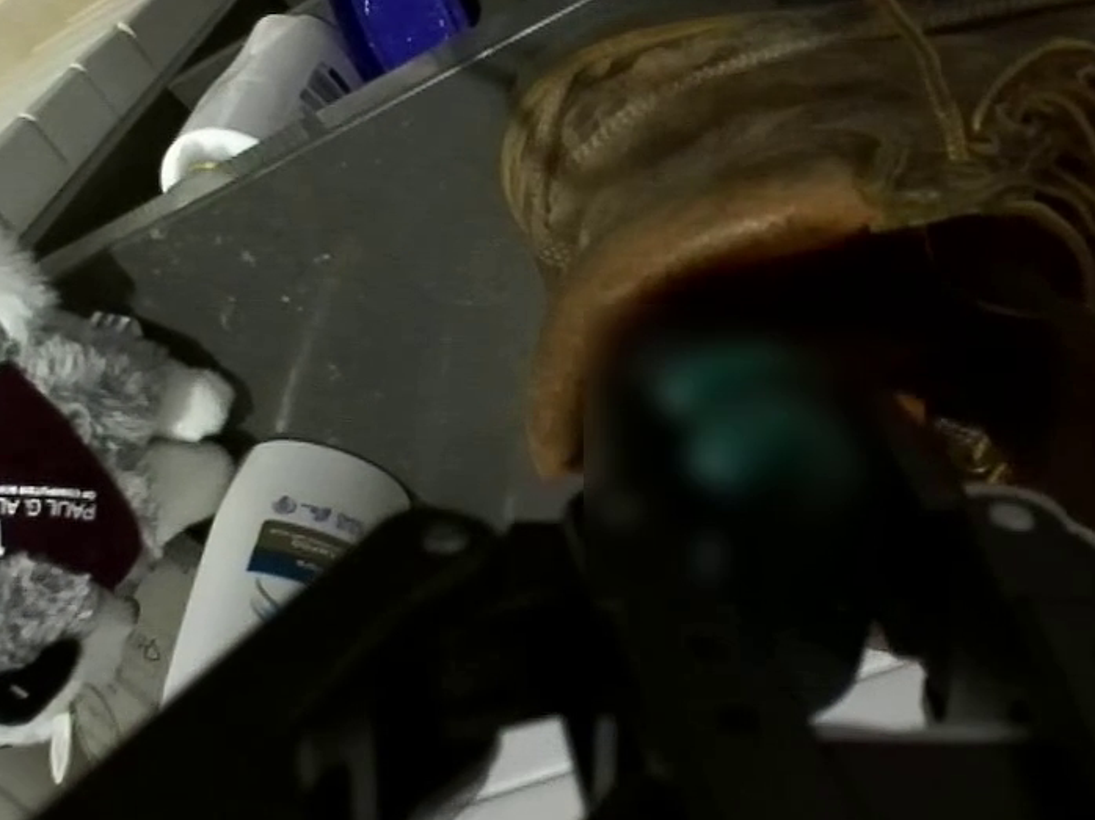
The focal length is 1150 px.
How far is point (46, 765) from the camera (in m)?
0.43
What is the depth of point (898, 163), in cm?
20.3
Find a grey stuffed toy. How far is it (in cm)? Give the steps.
Location: (69, 416)
Edges: (31, 257), (38, 741)
Apparent span = √((38 − 31)² + (741 − 257)²) = 484 px
Actual span ≈ 15.5 cm
Distance = focal length × actual span / apparent span = 1150 × 15.5 / 484 = 36.8 cm
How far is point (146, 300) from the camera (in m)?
0.43
